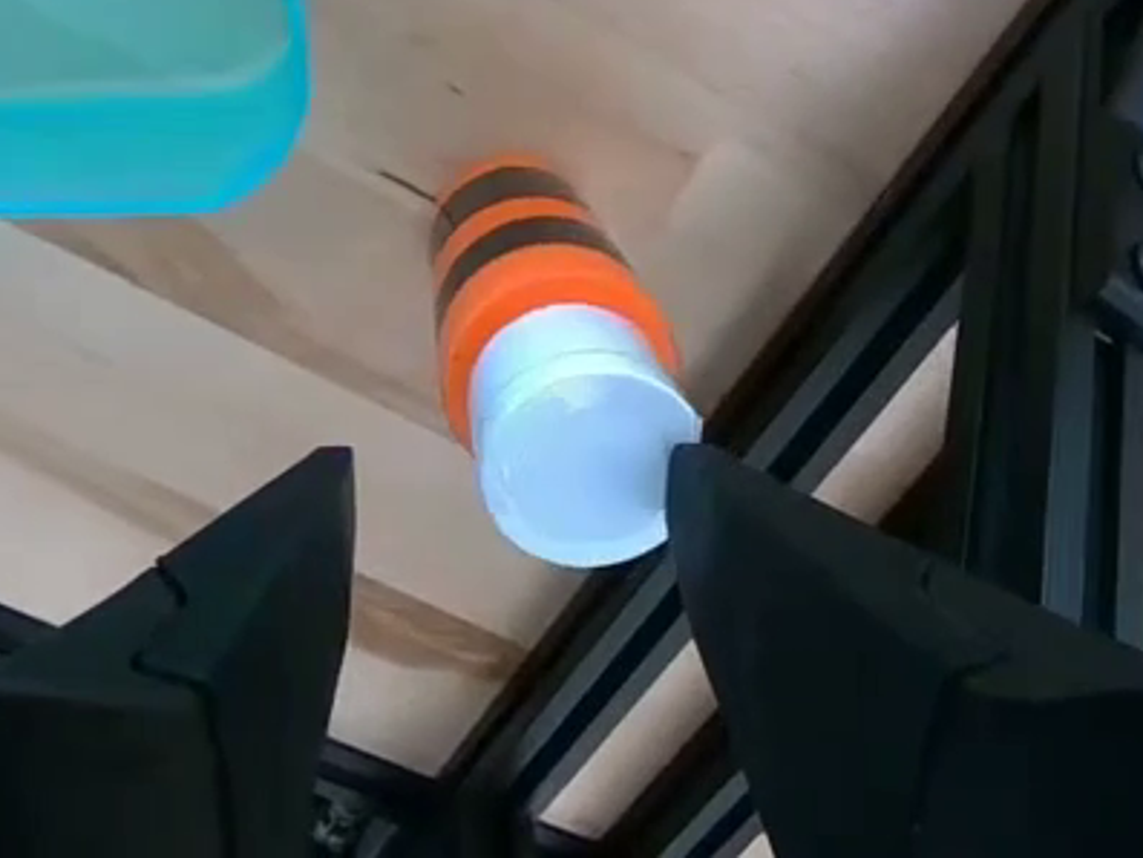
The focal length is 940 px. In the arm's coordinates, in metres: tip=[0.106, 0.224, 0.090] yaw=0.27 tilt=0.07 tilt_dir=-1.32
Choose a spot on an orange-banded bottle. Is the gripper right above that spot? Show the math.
Orange-banded bottle: at (568, 410)
Going straight down, the gripper lands at: (533, 492)
Gap right in the image ≈ 0.004 m
Gap up in the image ≈ 0.009 m
Image right, in the arm's axes = (cos(yaw), sin(yaw)) = (cos(0.27), sin(0.27)) = (0.964, 0.267)
Image up, in the arm's axes = (-sin(yaw), cos(yaw)) = (-0.267, 0.964)
Move = gap right · image right + gap up · image up = 0.004 · (0.964, 0.267) + 0.009 · (-0.267, 0.964) = (0.001, 0.010) m
Goal = tip + move = (0.106, 0.224) + (0.001, 0.010) = (0.107, 0.234) m
Distance to move = √(0.001² + 0.010²) = 0.010 m
Lined up (within 0.02 m)? 0.010 < 0.02, so yes
